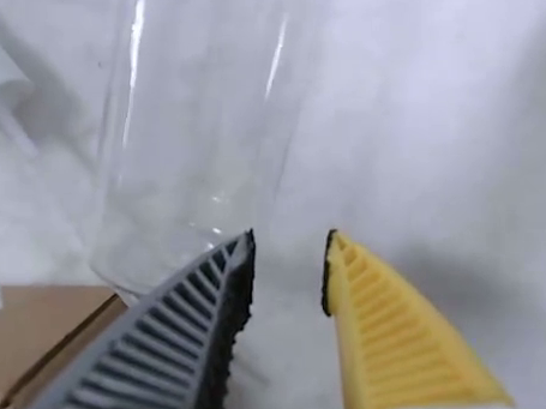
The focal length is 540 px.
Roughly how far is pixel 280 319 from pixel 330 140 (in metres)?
0.063

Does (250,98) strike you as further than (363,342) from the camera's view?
Yes

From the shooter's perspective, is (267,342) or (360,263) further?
(267,342)

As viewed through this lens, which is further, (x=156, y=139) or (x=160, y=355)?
(x=156, y=139)

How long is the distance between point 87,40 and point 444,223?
12.9cm

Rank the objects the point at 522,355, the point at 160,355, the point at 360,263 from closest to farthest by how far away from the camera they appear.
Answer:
the point at 160,355
the point at 360,263
the point at 522,355

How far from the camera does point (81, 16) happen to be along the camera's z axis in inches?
7.03

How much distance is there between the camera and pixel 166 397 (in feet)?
0.284

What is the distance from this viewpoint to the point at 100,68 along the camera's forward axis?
0.182 metres

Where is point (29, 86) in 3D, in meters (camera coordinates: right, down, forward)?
(-0.082, -0.040, 0.190)

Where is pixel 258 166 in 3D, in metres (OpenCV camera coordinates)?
(-0.005, -0.012, 0.175)

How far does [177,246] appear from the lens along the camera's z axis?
7.49 inches

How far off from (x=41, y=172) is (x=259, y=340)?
9.6 cm

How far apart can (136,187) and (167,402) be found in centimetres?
11.3

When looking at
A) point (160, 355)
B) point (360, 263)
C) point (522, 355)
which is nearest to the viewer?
point (160, 355)

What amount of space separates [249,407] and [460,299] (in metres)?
0.084

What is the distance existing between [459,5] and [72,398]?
0.429 ft

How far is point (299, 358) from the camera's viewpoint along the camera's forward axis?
18.5cm

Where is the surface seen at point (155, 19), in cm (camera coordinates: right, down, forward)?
(-3.7, -5.8, 17.2)

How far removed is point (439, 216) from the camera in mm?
159

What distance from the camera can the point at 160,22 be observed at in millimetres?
172

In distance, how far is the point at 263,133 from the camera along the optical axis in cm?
17.2

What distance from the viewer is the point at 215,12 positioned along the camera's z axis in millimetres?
166
